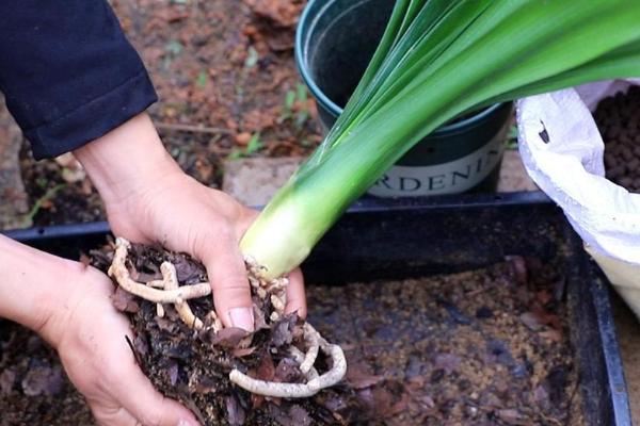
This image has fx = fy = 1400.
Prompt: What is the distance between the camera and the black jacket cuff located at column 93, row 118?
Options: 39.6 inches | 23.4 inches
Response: 39.6 inches

